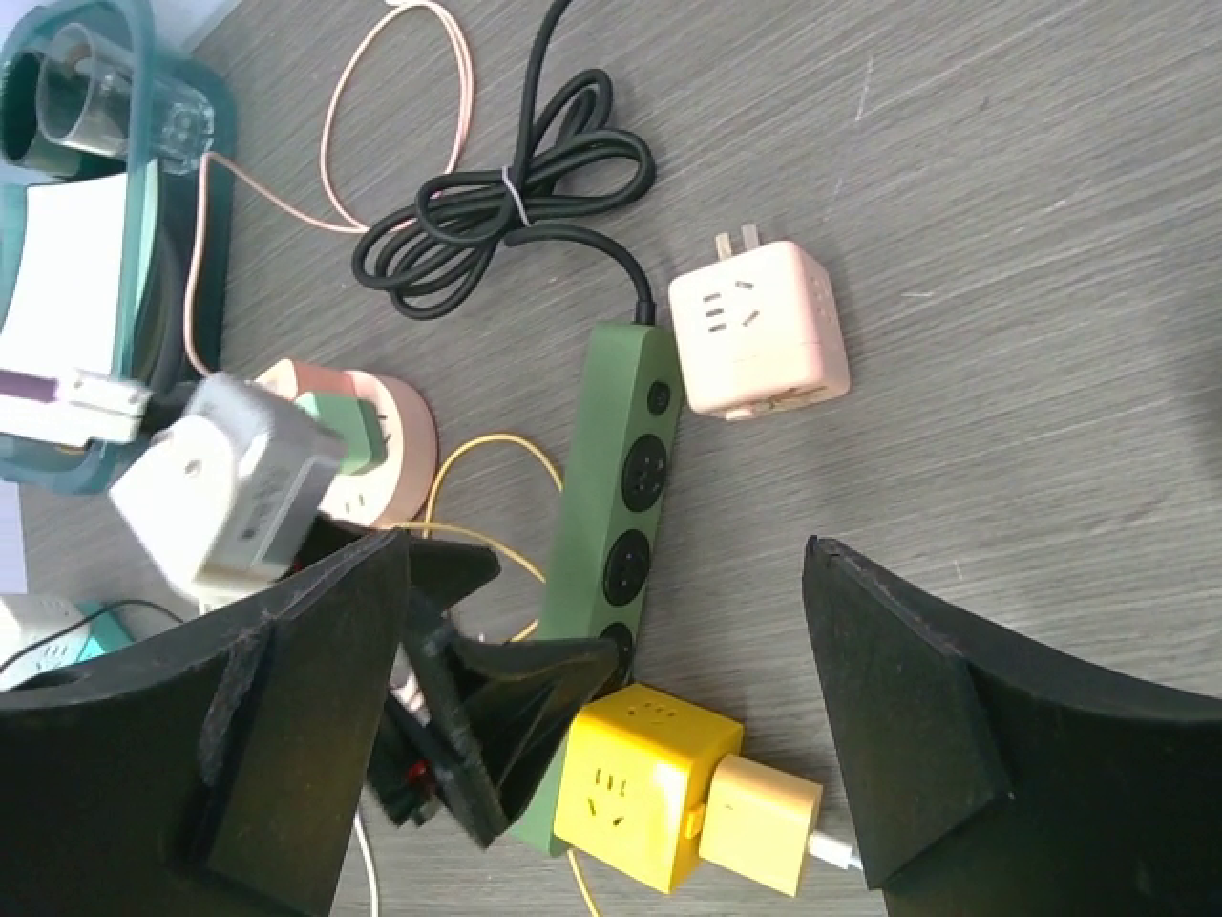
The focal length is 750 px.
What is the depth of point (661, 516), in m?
0.372
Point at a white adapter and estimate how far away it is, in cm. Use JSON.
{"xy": [757, 323], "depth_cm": 28.8}
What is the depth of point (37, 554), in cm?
72.9
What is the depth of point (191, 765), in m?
0.075
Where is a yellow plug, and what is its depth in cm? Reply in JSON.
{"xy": [642, 755], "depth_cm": 30.8}
